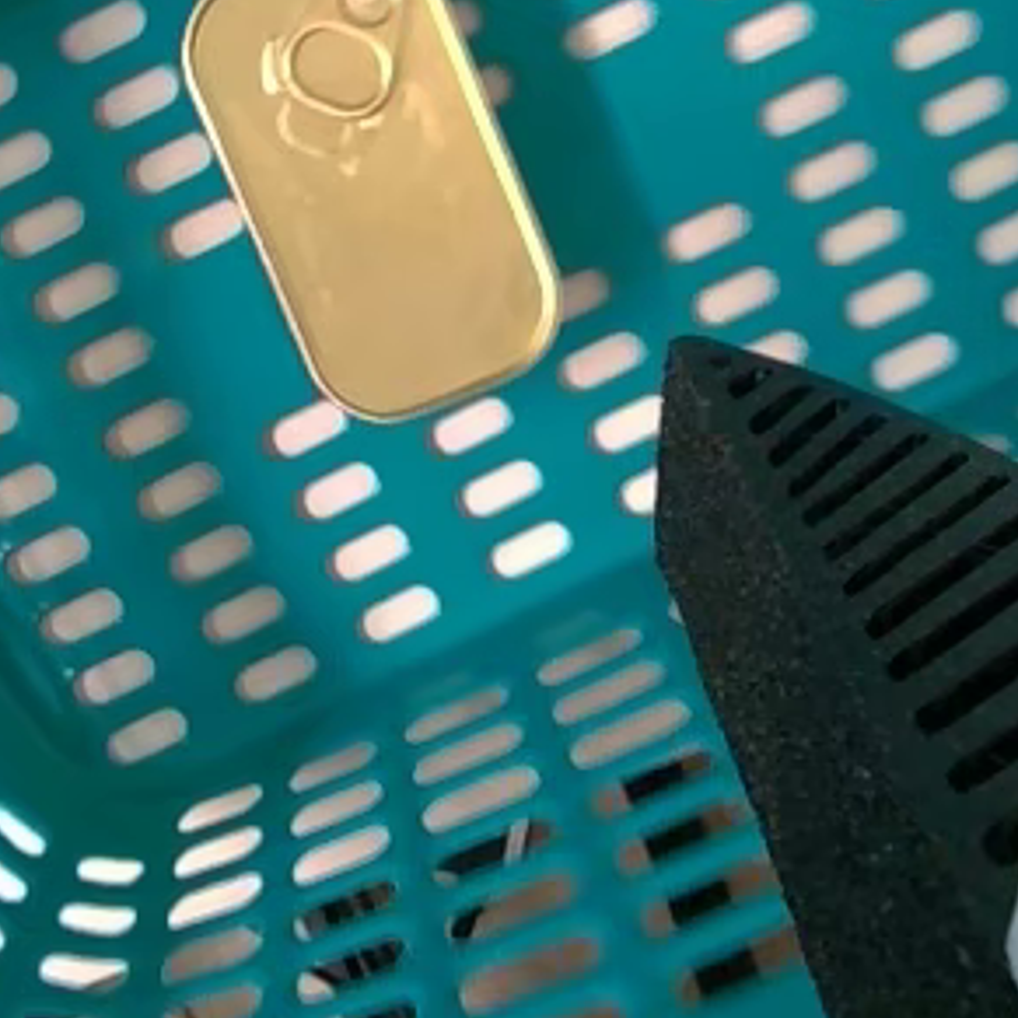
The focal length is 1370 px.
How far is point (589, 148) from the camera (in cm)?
33.6
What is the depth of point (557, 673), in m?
0.32
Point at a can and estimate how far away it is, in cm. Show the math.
Pixel: (372, 166)
Edges: (250, 228), (498, 124)
Span in pixels = sqrt((498 - 250)^2 + (228 - 124)^2) = 269 px
Physical span ≈ 5.7 cm
Distance = focal length * physical span / span in pixels = 1370 * 5.7 / 269 = 29.0 cm
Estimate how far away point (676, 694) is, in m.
0.29
